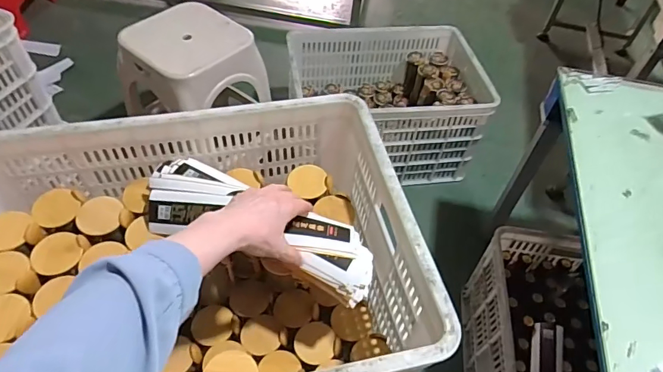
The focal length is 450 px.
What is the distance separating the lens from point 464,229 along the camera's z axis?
1.365 meters

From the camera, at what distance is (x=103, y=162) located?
0.694 m

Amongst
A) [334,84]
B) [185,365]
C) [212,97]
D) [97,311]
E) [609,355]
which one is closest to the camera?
[97,311]

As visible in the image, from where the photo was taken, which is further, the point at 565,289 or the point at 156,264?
the point at 565,289

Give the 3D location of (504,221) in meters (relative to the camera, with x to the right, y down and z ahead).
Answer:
(0.493, 0.101, 1.288)

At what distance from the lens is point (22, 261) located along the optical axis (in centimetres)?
61.9

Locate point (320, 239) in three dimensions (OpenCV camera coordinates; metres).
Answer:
(-0.015, 0.074, 0.618)

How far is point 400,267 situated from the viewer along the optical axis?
0.612 metres

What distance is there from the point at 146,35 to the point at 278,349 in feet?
2.921

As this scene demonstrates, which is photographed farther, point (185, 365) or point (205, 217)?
point (185, 365)

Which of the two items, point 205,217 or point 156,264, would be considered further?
point 205,217

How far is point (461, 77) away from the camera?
1.449 m

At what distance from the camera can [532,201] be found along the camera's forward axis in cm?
155.9

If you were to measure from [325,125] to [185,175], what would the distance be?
23.3cm

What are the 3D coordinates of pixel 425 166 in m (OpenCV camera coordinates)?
(0.300, -0.064, 1.442)

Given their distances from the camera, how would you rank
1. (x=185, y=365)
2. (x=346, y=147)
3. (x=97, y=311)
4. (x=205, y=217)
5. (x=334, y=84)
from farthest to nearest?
(x=334, y=84) → (x=346, y=147) → (x=185, y=365) → (x=205, y=217) → (x=97, y=311)

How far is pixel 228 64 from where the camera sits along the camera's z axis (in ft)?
3.846

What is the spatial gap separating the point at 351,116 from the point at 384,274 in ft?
0.828

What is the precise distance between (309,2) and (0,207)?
5.607 feet

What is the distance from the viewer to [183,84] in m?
1.097

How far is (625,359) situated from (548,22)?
177.9cm

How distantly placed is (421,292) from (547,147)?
0.670 meters

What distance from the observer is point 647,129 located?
86.2 cm
